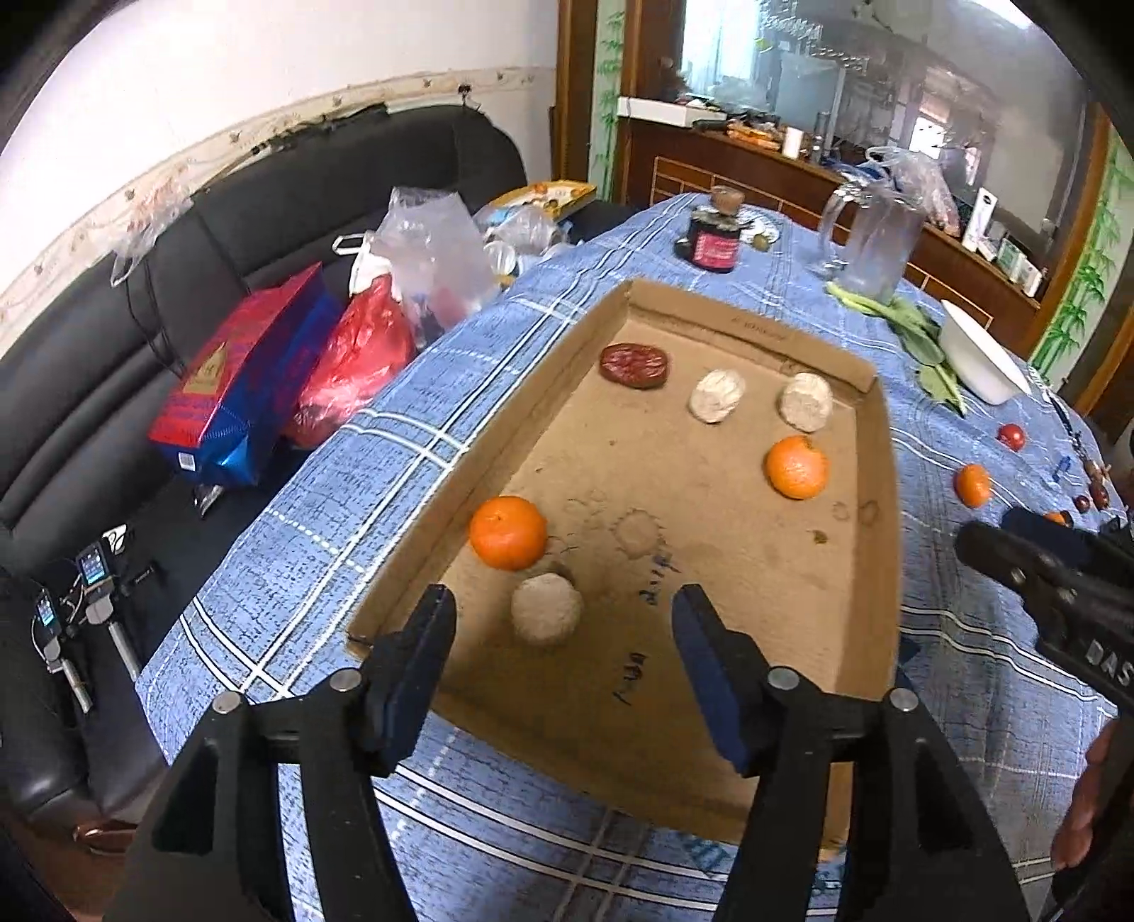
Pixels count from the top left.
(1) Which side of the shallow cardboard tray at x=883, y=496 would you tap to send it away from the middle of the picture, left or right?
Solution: left
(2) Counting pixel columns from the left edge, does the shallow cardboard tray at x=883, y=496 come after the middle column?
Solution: yes
